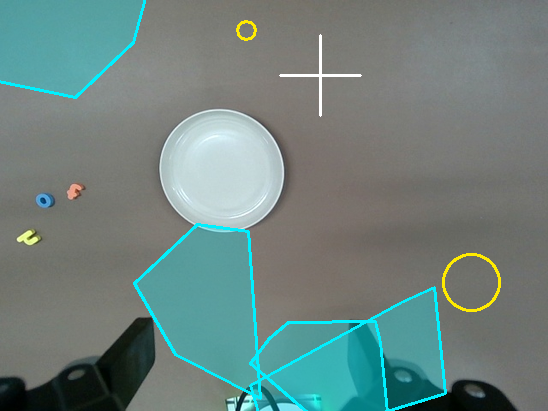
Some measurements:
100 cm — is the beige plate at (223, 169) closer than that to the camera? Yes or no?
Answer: yes
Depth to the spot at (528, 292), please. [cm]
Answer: approximately 60.2 cm
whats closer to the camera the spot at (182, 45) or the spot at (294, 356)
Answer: the spot at (182, 45)
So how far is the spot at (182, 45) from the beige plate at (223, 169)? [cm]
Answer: approximately 19.7 cm
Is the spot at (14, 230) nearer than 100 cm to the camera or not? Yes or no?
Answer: yes
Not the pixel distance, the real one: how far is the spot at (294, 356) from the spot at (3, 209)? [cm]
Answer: approximately 59.5 cm
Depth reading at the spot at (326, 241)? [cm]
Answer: approximately 58.2 cm
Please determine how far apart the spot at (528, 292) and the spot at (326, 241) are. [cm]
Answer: approximately 38.8 cm
